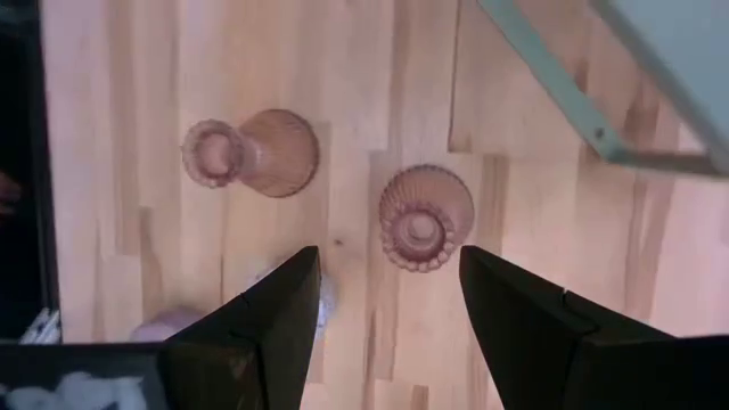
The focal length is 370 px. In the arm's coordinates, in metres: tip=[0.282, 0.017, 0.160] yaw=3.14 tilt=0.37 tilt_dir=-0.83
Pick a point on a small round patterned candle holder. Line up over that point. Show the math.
Small round patterned candle holder: at (426, 201)
Where the gripper would land: (438, 210)
Offset right in the image ≈ -0.009 m
Offset up in the image ≈ 0.007 m
Image right, in the arm's axes = (cos(yaw), sin(yaw)) = (cos(3.14), sin(3.14)) = (-1.000, 0.002)
Image up, in the arm's axes = (-sin(yaw), cos(yaw)) = (-0.002, -1.000)
Move = offset right × image right + offset up × image up = -0.009 × (-1.000, 0.002) + 0.007 × (-0.002, -1.000) = (0.009, -0.007) m
Target = tip + move = (0.282, 0.017) + (0.009, -0.007) = (0.291, 0.010) m
Distance to move = √(0.009² + (-0.007)²) = 0.011 m
Lined up to begin with (within 0.02 m)? 0.011 < 0.02, so yes
